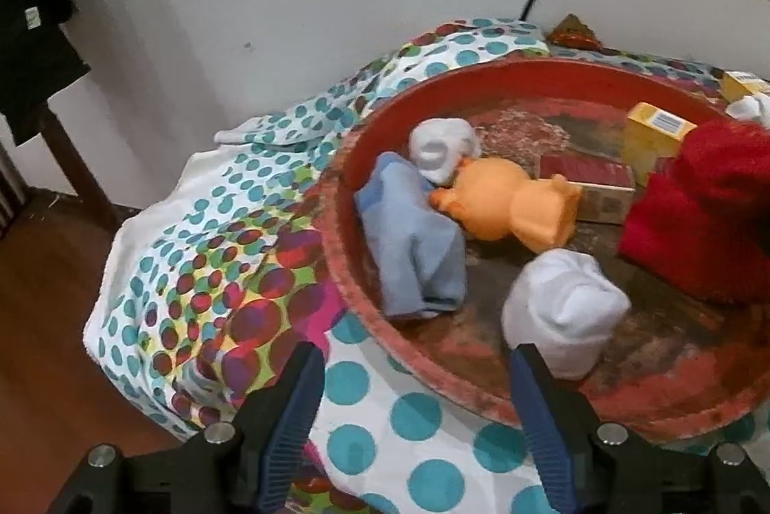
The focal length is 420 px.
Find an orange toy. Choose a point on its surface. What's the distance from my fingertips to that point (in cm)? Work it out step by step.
Where the fingertips would meet: pixel (414, 346), depth ~ 13.1 cm
Orange toy: pixel (492, 198), depth ~ 22.7 cm
Forward = object depth - fingertip depth = 22.7 - 13.1 = 9.6 cm
Right of the fingertips ~ 4.2 cm
Down from the fingertips ~ -5.5 cm
Distance = sqrt(forward**2 + right**2 + down**2) = sqrt(9.6**2 + 4.2**2 + (-5.5)**2) = 11.8 cm
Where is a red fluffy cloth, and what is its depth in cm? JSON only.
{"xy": [732, 176], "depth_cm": 12.9}
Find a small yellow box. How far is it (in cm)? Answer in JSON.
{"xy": [652, 130], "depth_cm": 24.1}
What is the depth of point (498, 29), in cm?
44.1
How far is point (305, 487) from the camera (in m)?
0.24
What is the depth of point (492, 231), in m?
0.23
